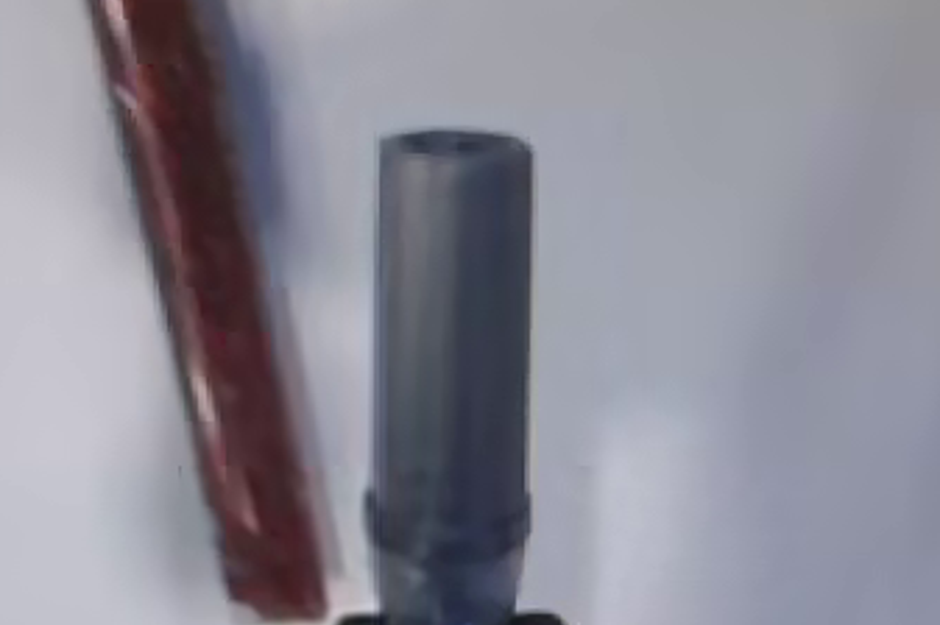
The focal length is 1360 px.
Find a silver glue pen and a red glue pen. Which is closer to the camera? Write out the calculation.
Silver glue pen: at (450, 380), depth: about 10.4 cm
Red glue pen: at (174, 174), depth: about 16.9 cm
Compare the depths: 10.4 < 16.9
Closer to the camera: silver glue pen
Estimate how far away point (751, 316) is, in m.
0.182
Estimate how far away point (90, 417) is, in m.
0.190
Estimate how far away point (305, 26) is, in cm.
17.5
